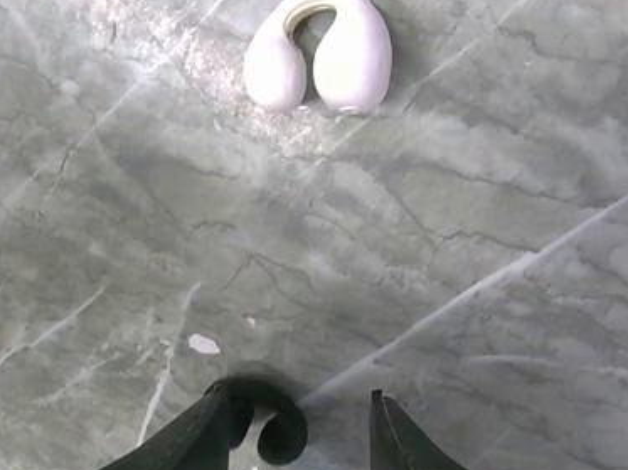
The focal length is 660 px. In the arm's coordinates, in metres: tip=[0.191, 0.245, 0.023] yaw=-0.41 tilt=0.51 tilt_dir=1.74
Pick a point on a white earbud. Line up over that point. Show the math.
White earbud: pixel (351, 66)
Spot straight below the gripper: (314, 383)
Gap right in the picture ≈ 0.012 m
Gap up in the picture ≈ 0.073 m
Picture right, in the arm's axes = (cos(yaw), sin(yaw)) = (cos(-0.41), sin(-0.41)) = (0.917, -0.399)
Picture up, in the arm's axes = (-sin(yaw), cos(yaw)) = (0.399, 0.917)
Move = gap right * picture right + gap up * picture up = 0.012 * (0.917, -0.399) + 0.073 * (0.399, 0.917) = (0.040, 0.062) m
Target = tip + move = (0.191, 0.245) + (0.040, 0.062) = (0.231, 0.307) m
Length of the move = sqrt(0.040^2 + 0.062^2) = 0.074 m
Already lined up (within 0.02 m)? 0.074 >= 0.02, so no
